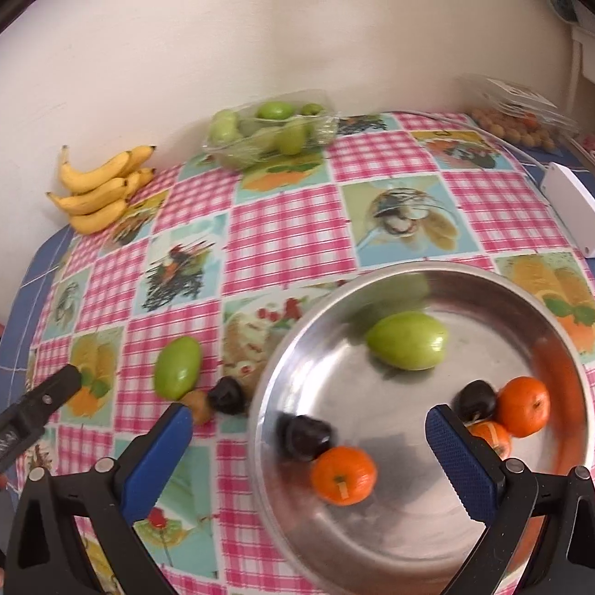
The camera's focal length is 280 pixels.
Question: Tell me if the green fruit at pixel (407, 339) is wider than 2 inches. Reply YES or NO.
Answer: NO

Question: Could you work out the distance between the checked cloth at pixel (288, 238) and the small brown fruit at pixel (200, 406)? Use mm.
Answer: 174 millimeters

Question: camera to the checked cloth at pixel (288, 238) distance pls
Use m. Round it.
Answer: 0.27 meters

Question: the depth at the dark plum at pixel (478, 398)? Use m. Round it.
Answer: 0.15 meters

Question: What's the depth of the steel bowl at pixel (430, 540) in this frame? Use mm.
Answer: 131 millimeters

